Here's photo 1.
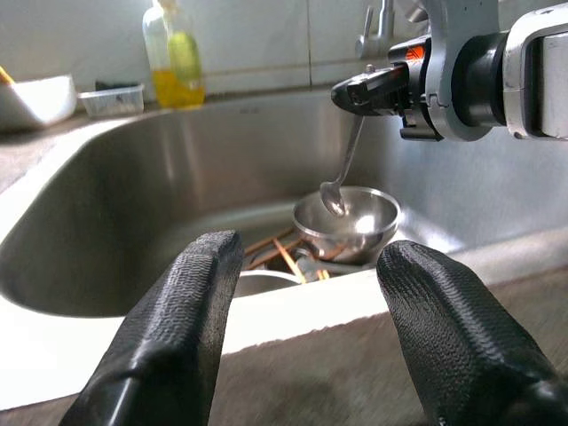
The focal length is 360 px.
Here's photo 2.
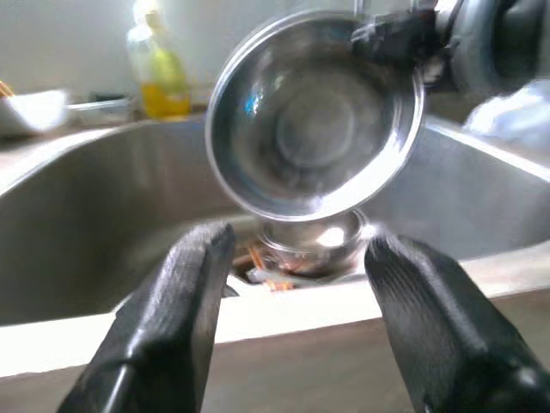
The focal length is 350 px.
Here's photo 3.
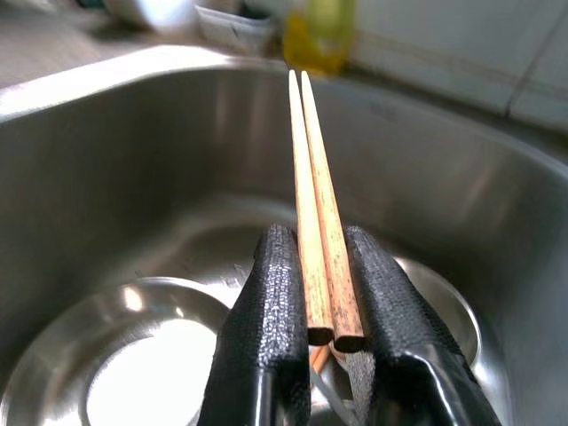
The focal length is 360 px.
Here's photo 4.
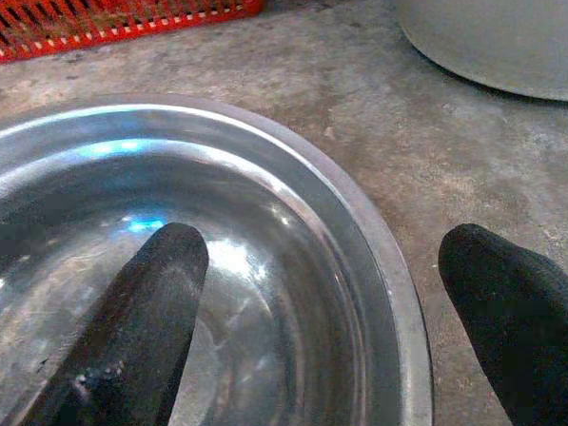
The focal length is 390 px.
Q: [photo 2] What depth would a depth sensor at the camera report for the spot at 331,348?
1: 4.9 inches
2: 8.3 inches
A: 1
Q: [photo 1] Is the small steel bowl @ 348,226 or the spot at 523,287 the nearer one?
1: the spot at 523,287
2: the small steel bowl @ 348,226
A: 1
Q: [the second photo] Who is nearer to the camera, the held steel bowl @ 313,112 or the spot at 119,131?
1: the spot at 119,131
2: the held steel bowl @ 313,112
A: 2
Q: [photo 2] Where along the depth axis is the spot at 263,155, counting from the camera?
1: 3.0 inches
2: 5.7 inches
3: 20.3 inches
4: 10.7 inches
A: 4
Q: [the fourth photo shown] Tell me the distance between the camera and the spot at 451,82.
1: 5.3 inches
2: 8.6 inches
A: 2
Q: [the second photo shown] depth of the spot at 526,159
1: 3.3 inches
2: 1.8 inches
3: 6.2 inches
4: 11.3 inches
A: 4
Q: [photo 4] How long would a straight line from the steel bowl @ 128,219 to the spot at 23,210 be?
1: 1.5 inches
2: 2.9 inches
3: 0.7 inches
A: 1
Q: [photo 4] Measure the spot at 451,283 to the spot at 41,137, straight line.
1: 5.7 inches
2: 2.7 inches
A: 1
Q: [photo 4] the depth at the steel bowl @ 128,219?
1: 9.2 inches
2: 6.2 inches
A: 2
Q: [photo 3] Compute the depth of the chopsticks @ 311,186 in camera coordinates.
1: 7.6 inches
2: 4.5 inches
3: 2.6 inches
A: 2
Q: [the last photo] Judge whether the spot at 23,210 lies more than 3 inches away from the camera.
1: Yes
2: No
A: 1
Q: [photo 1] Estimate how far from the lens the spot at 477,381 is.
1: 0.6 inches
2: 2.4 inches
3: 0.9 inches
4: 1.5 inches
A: 2
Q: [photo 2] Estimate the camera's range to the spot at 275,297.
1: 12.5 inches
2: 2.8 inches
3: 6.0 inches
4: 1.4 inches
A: 3
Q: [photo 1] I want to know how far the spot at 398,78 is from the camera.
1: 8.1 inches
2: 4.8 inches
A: 1
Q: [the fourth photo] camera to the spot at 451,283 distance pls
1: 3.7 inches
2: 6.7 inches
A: 1
